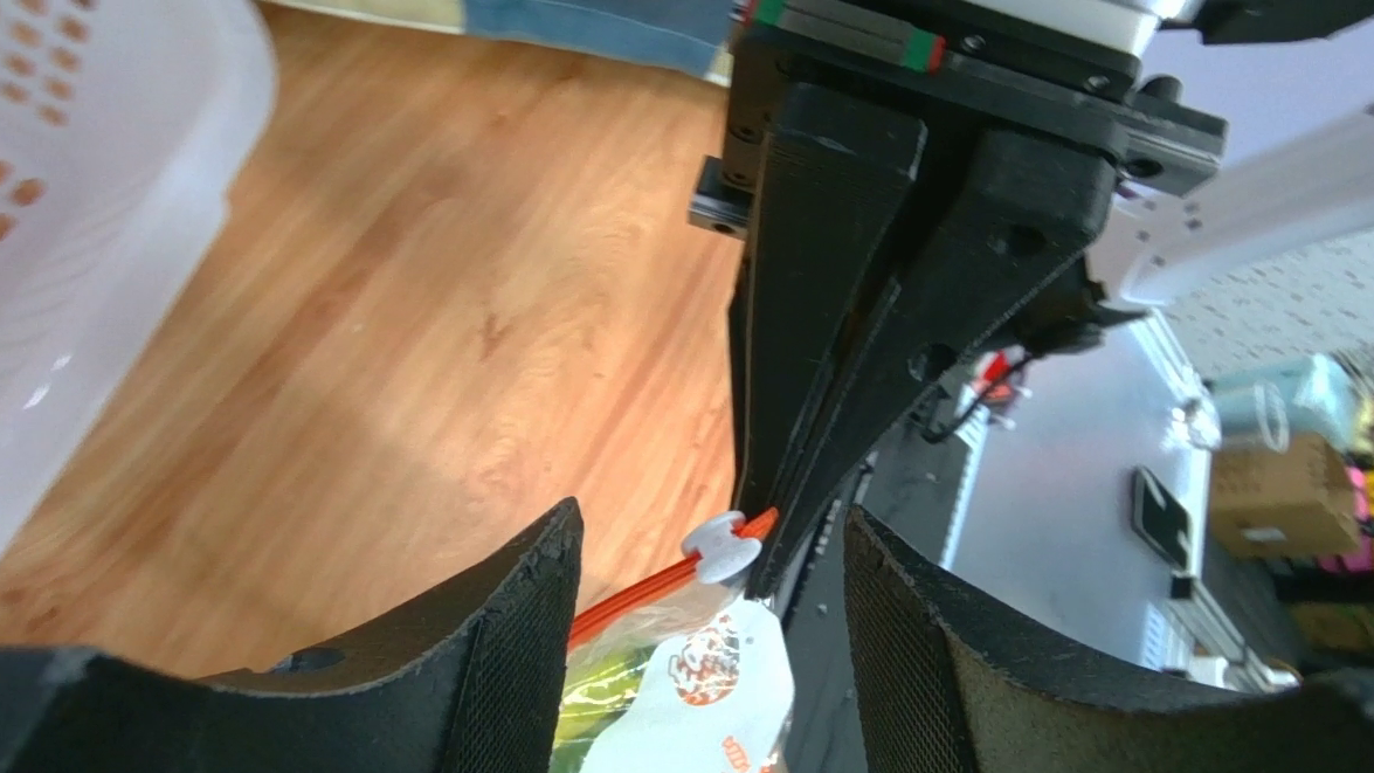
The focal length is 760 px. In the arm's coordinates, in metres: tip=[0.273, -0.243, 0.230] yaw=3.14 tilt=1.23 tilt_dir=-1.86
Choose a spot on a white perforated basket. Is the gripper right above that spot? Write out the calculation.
White perforated basket: pixel (115, 89)
Spot straight below the gripper: (387, 573)
Gap right in the picture ~ -0.115 m
Gap up in the picture ~ 0.139 m
Picture right, in the arm's axes = (cos(yaw), sin(yaw)) = (cos(3.14), sin(3.14)) = (-1.000, 0.002)
Picture up, in the arm's axes = (-sin(yaw), cos(yaw)) = (-0.002, -1.000)
Move = gap right * picture right + gap up * picture up = -0.115 * (-1.000, 0.002) + 0.139 * (-0.002, -1.000) = (0.115, -0.139) m
New position = tip + move = (0.273, -0.243) + (0.115, -0.139) = (0.388, -0.382) m
Distance to move = sqrt(0.115**2 + (-0.139)**2) = 0.180 m
Lined up (within 0.02 m)? 0.180 >= 0.02, so no
